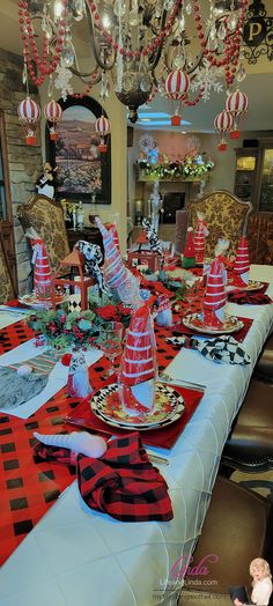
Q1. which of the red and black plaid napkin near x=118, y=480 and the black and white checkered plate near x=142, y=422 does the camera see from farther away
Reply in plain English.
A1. My answer is the black and white checkered plate.

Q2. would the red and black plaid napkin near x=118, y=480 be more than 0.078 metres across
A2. yes

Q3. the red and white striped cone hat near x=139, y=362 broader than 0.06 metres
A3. yes

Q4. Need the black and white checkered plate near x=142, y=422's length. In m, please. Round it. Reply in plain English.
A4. Roughly 0.3 metres at its longest.

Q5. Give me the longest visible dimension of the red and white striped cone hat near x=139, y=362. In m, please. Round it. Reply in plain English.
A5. My estimate is 0.3 metres.

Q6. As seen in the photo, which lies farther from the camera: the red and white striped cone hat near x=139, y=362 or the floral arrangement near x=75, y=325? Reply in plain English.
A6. The farther one is the floral arrangement.

